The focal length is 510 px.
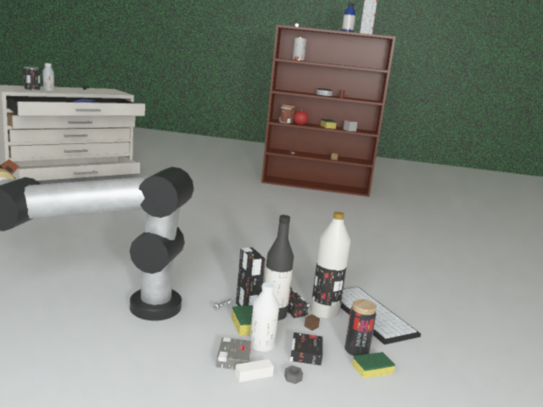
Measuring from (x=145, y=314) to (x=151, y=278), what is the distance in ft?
0.319

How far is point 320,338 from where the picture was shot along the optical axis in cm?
133.4

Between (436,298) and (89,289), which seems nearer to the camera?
(89,289)

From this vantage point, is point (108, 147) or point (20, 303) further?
point (108, 147)

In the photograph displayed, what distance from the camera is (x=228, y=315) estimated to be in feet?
4.791

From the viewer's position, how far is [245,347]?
4.143ft

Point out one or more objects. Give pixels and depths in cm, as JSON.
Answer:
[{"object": "sponge", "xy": [243, 319], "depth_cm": 137.1}, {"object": "bottle", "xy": [331, 269], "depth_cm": 145.5}, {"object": "block", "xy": [254, 370], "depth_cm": 118.2}]

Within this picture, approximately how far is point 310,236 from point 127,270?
798 mm

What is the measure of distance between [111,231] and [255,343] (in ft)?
3.025

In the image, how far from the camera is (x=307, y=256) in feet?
6.352

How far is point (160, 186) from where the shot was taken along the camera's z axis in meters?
1.283

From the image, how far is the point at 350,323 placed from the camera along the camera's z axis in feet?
4.289

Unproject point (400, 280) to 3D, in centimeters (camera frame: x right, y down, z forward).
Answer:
(45.9, 27.2, 181.2)

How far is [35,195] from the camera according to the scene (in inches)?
49.64

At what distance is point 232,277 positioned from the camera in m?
1.696

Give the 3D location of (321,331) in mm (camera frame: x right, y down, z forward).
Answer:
(141, 356, 1427)

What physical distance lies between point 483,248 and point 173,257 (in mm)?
1449

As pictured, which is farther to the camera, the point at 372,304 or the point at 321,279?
the point at 321,279
